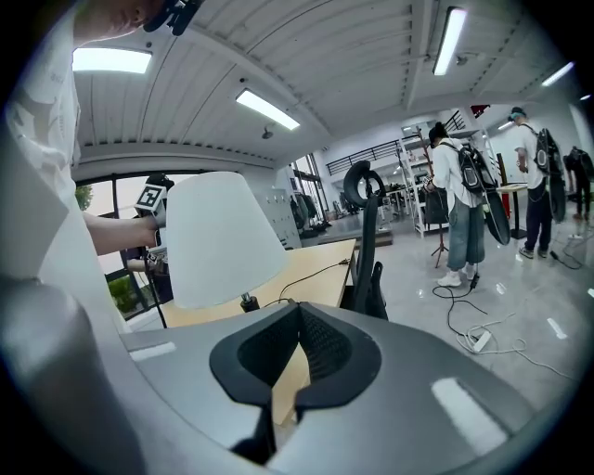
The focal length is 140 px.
Q: Depth of the surface at (404, 258) from the viewer?
A: 1.83 meters.
Q: Estimate the distance from the camera to the surface at (361, 302).
A: 0.46 meters.
Q: The surface at (225, 238) is it farther from camera than the surface at (311, 111)?
A: No.
Q: I need to know which is nearer the camera, the surface at (288, 233) or the surface at (227, 115).
A: The surface at (227, 115).
Q: Estimate the camera's range to the surface at (342, 109).
A: 2.22 meters.
Q: What's the as-the-crow-flies distance from the surface at (288, 233) to the surface at (225, 238)?
A: 3.25 meters.
